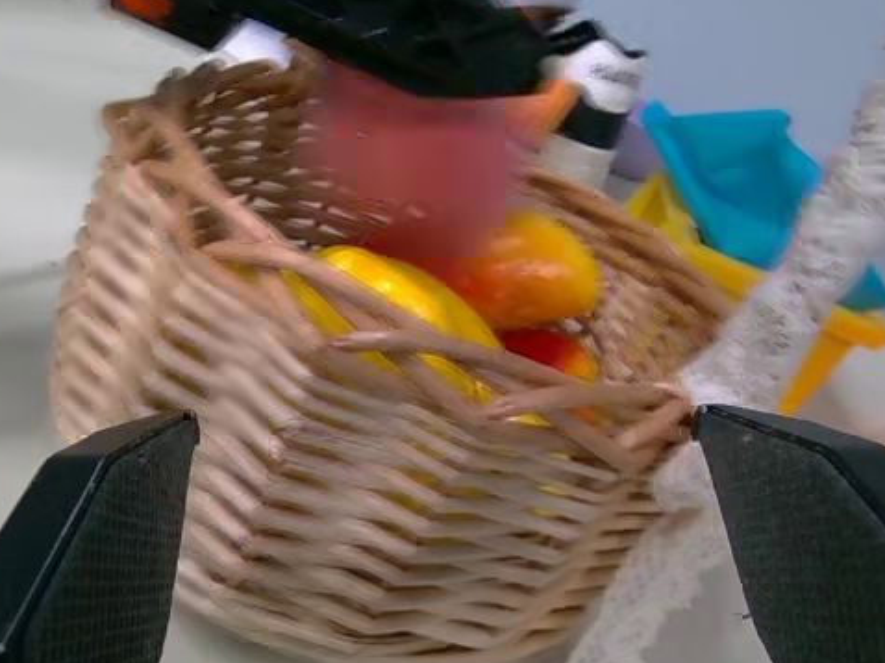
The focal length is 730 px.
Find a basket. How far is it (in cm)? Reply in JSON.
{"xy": [384, 521], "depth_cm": 16.4}
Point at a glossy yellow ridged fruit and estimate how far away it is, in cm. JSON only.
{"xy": [400, 284], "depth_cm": 22.7}
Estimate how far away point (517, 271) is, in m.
0.272
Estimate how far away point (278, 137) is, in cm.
26.8
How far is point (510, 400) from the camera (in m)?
0.144
